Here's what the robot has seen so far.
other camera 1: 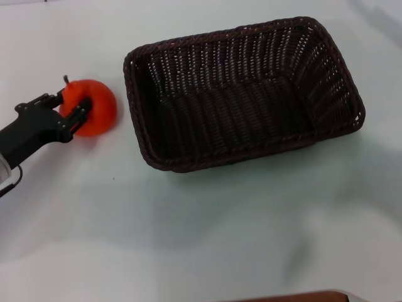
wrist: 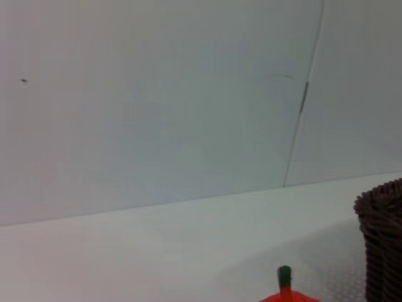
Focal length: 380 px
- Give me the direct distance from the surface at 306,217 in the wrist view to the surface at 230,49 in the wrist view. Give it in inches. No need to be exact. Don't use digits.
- eleven inches
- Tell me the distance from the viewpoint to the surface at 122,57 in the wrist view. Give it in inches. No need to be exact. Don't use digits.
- eighteen inches
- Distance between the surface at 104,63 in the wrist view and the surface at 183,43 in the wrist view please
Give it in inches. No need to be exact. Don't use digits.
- four inches
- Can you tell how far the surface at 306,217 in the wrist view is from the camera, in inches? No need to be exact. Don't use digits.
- twenty-three inches
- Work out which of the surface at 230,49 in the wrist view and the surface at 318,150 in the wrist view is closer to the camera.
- the surface at 230,49 in the wrist view
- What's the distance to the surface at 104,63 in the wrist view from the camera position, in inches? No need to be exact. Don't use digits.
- eighteen inches
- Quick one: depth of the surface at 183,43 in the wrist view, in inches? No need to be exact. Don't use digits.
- nineteen inches
